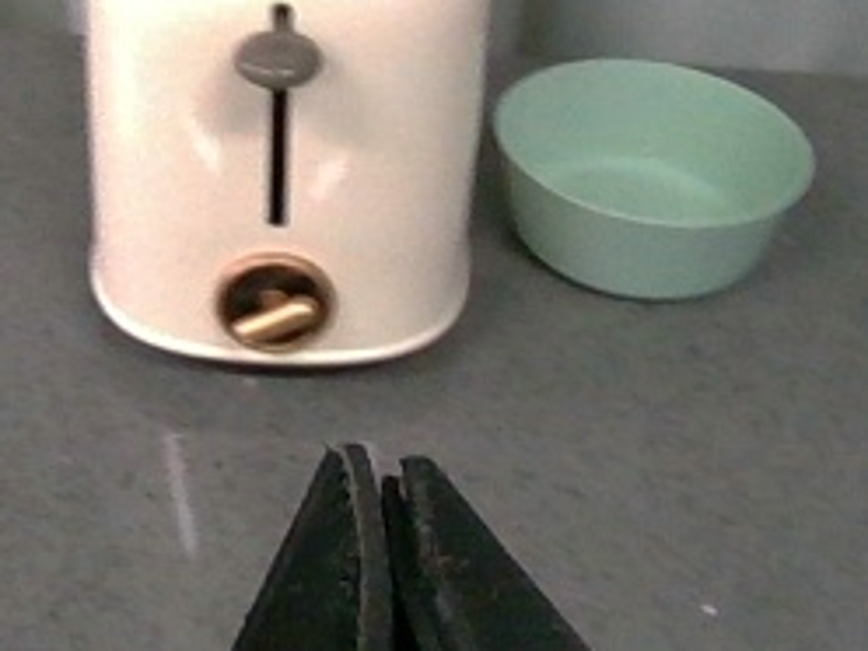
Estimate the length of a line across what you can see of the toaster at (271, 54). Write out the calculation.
True size ≈ 12.3 cm
Edge pixels: (89, 54), (484, 54)
Apparent size = 484 − 89 = 395 px
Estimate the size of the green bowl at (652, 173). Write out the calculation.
True size ≈ 11.5 cm
Edge pixels: (505, 180), (810, 180)
Apparent size = 810 − 505 = 305 px
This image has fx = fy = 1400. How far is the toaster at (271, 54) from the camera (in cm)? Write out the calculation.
Depth = focal length × true size ÷ apparent size = 1400 × 12.3 ÷ 395 = 43.6 cm
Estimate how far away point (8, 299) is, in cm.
53.1
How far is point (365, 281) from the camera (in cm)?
45.4
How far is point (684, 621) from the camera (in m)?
0.404
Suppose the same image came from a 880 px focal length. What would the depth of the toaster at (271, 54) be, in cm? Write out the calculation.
Depth = focal length × true size ÷ apparent size = 880 × 12.3 ÷ 395 = 27.4 cm
